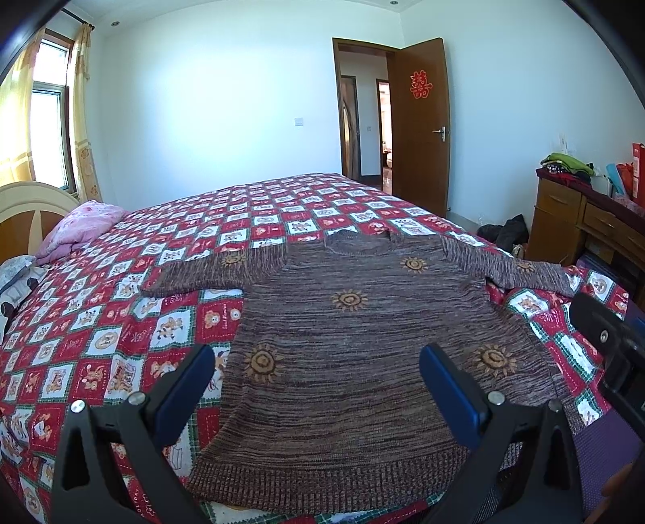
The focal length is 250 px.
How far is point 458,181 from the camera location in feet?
6.55

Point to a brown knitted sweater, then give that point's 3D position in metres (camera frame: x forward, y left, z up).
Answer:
(363, 343), at (0.300, -0.061, -0.085)

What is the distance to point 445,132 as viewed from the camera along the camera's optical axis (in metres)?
1.83

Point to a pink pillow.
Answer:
(81,229)

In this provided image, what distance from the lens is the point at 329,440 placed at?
19.0 centimetres

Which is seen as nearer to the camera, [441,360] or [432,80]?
[441,360]

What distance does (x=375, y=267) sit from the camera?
45.1cm

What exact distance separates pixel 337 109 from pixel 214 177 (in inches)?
56.59

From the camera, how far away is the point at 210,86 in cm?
168.1

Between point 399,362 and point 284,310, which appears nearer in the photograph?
point 399,362

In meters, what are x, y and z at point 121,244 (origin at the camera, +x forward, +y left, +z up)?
(0.754, 0.765, 0.123)

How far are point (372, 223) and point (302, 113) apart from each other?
2.09 meters

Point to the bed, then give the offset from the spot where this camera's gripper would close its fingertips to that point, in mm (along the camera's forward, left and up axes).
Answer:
(181, 250), offset (491, 374, 105)

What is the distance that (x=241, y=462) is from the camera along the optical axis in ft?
0.56

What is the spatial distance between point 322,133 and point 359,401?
100.94 inches

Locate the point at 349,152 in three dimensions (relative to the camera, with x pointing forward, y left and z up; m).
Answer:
(3.905, -0.602, 2.133)

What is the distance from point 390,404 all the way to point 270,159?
95.89 inches

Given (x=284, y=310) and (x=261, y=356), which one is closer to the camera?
(x=261, y=356)

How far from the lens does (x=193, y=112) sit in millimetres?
1757

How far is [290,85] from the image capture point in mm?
1907
